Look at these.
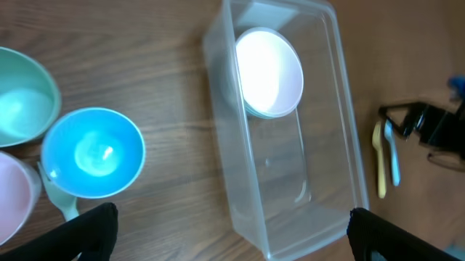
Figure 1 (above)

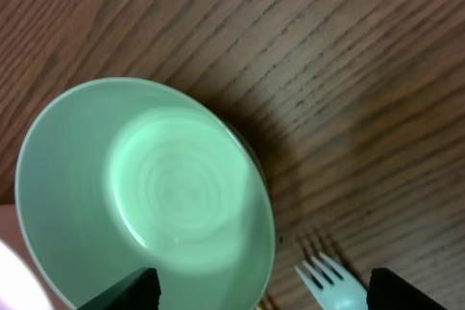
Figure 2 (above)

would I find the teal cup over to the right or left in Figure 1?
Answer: left
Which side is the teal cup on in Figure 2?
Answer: left
